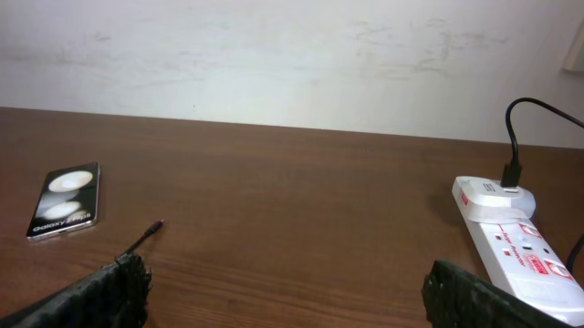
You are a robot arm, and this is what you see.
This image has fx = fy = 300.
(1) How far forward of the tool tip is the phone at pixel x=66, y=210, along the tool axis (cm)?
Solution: About 25.0cm.
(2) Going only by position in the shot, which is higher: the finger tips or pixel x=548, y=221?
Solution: Pixel x=548, y=221.
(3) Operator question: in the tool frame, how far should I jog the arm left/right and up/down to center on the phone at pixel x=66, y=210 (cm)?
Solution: Left: 29.5cm / down: 14.6cm.
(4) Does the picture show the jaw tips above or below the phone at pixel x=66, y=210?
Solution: Below.
